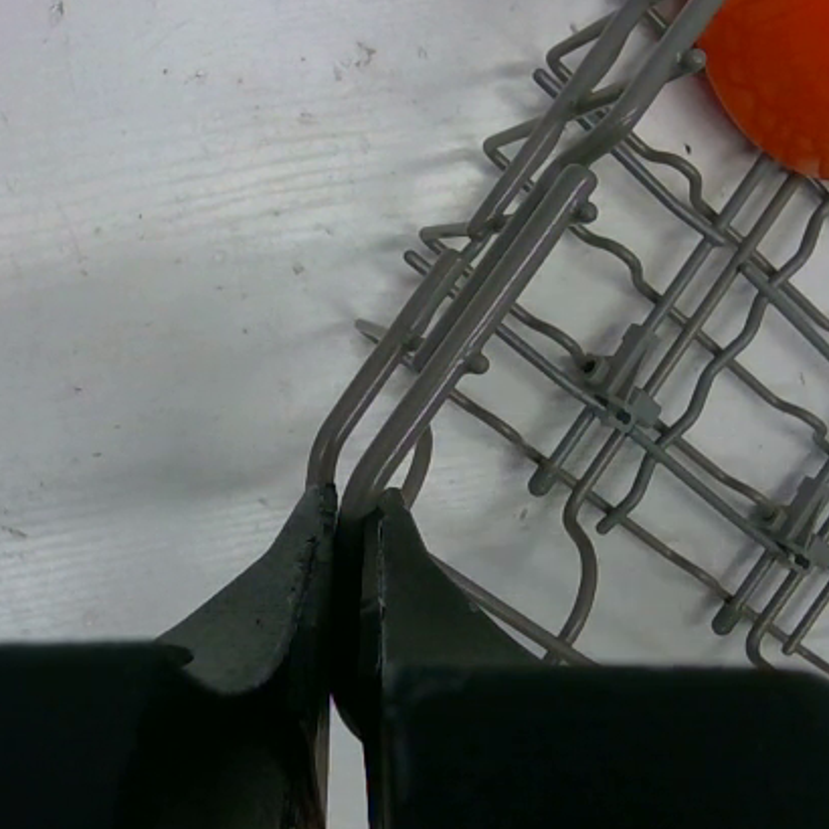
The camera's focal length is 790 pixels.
Query: Should a person facing the camera turn right to look at the dish rack at x=807, y=526?
Result: no
Query: If this photo were flipped left-to-right, on which side would the dish rack at x=807, y=526 appear, left or right?
Result: left
